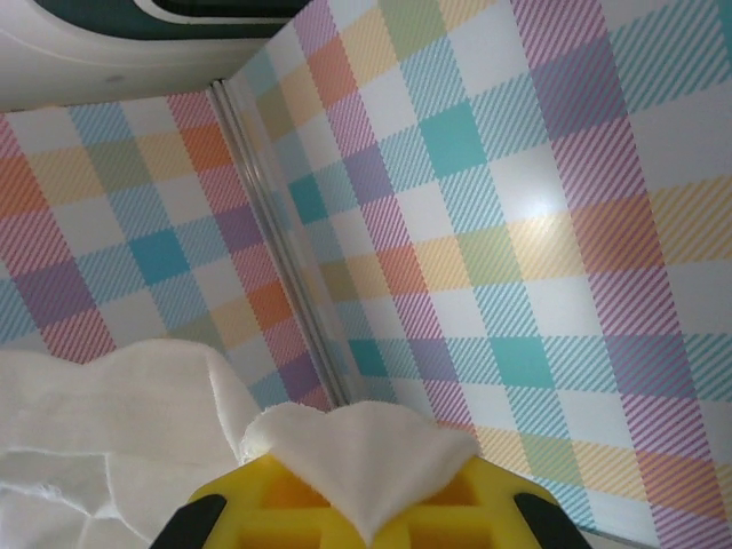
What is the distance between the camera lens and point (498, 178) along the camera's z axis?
607mm

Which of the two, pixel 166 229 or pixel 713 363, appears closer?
pixel 713 363

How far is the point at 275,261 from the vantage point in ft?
3.200

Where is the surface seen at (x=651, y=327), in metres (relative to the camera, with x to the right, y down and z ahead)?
(0.354, 0.063, 0.542)

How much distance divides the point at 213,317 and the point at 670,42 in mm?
795

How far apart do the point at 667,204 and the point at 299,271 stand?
68.5 centimetres

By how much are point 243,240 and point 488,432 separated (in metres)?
0.602

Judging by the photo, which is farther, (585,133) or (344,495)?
(585,133)

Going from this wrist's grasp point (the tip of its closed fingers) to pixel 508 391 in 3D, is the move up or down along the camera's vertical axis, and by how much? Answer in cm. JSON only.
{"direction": "down", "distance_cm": 15.3}

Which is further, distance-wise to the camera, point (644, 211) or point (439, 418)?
point (439, 418)

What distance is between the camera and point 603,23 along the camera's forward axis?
0.466 m

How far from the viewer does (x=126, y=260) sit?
776 millimetres

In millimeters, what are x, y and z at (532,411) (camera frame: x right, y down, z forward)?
(271, 214, 707)

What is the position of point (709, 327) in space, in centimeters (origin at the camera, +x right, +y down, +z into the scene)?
(39.3, 5.8, 50.1)

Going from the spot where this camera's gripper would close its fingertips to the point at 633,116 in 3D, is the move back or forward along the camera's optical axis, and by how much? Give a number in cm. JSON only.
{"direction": "forward", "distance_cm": 38.5}

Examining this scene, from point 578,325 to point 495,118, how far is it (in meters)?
0.297

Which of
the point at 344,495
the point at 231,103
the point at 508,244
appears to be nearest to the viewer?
the point at 344,495

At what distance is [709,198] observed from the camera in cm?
45.9

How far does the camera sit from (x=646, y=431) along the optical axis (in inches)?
23.32

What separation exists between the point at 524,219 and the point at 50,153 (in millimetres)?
738

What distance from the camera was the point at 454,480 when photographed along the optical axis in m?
0.071

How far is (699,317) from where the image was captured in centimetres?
50.4

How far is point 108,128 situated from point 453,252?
0.629 meters

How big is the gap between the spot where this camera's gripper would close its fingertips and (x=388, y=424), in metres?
0.013

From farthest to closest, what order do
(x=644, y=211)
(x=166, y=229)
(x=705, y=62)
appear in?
1. (x=166, y=229)
2. (x=644, y=211)
3. (x=705, y=62)

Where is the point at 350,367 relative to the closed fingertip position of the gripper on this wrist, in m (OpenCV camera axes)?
(-0.024, 0.169, 0.906)

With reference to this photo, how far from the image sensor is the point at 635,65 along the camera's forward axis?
461 mm
